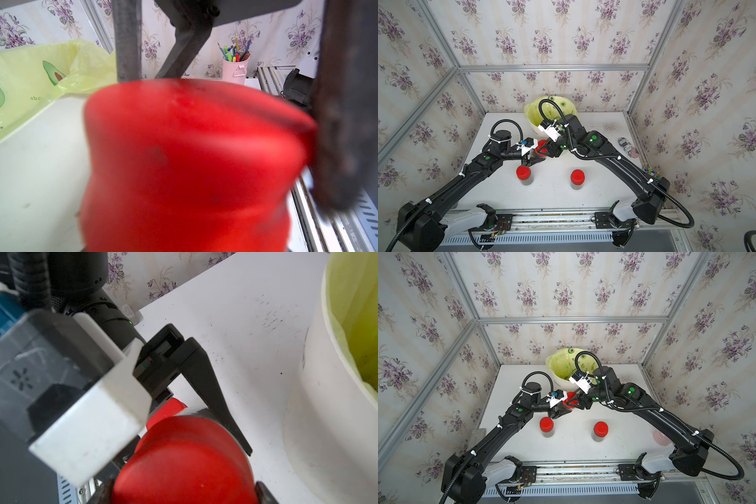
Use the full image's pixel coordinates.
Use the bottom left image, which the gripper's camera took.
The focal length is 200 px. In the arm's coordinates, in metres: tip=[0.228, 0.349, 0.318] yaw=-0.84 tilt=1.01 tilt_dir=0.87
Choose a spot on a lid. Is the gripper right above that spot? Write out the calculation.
Lid: at (186, 489)
Spot straight below the gripper: (187, 492)
Gap right in the picture: about 0.004 m
Gap up in the picture: about 0.000 m
Picture right, in the arm's axes = (cos(yaw), sin(yaw)) = (cos(-0.84), sin(-0.84)) = (0.667, -0.745)
Picture up, in the arm's axes = (-sin(yaw), cos(yaw)) = (0.745, 0.667)
Move = gap right * picture right + gap up * picture up = 0.004 * (0.667, -0.745) + 0.000 * (0.745, 0.667) = (0.003, -0.003) m
Goal = tip + move = (0.228, 0.349) + (0.003, -0.003) = (0.231, 0.346) m
Length of the move = sqrt(0.003^2 + (-0.003)^2) = 0.004 m
Lined up (within 0.02 m)? 0.004 < 0.02, so yes
